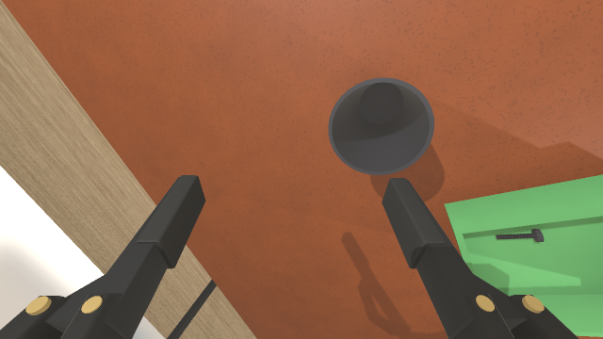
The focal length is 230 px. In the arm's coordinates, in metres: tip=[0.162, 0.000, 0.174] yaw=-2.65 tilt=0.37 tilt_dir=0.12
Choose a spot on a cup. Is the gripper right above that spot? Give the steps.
Cup: at (381, 126)
Where the gripper would land: (345, 112)
Gap right in the image ≈ 0.043 m
Gap up in the image ≈ -0.009 m
Image right, in the arm's axes = (cos(yaw), sin(yaw)) = (cos(-2.65), sin(-2.65)) = (-0.882, -0.472)
Image up, in the arm's axes = (-sin(yaw), cos(yaw)) = (0.472, -0.882)
Move = gap right * image right + gap up * image up = 0.043 * (-0.882, -0.472) + (-0.009) * (0.472, -0.882) = (-0.042, -0.012) m
New position = tip + move = (0.162, 0.000) + (-0.042, -0.012) = (0.120, -0.012) m
Distance to move = sqrt((-0.042)^2 + (-0.012)^2) = 0.044 m
Lined up (within 0.02 m)? 0.044 >= 0.02, so no
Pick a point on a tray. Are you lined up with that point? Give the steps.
Tray: at (548, 263)
Where the gripper would land: (345, 112)
Gap right in the image ≈ 0.263 m
Gap up in the image ≈ -0.153 m
Image right, in the arm's axes = (cos(yaw), sin(yaw)) = (cos(-2.65), sin(-2.65)) = (-0.882, -0.472)
Image up, in the arm's axes = (-sin(yaw), cos(yaw)) = (0.472, -0.882)
Move = gap right * image right + gap up * image up = 0.263 * (-0.882, -0.472) + (-0.153) * (0.472, -0.882) = (-0.304, 0.011) m
New position = tip + move = (0.162, 0.000) + (-0.304, 0.011) = (-0.142, 0.011) m
Distance to move = sqrt((-0.304)^2 + 0.011^2) = 0.304 m
Lined up (within 0.02 m)? 0.304 >= 0.02, so no
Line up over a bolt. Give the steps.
Bolt: at (532, 234)
Where the gripper would land: (345, 112)
Gap right in the image ≈ 0.226 m
Gap up in the image ≈ -0.112 m
Image right, in the arm's axes = (cos(yaw), sin(yaw)) = (cos(-2.65), sin(-2.65)) = (-0.882, -0.472)
Image up, in the arm's axes = (-sin(yaw), cos(yaw)) = (0.472, -0.882)
Move = gap right * image right + gap up * image up = 0.226 * (-0.882, -0.472) + (-0.112) * (0.472, -0.882) = (-0.252, -0.008) m
New position = tip + move = (0.162, 0.000) + (-0.252, -0.008) = (-0.090, -0.008) m
Distance to move = sqrt((-0.252)^2 + (-0.008)^2) = 0.252 m
Lined up before moving (within 0.02 m)? 0.252 >= 0.02, so no
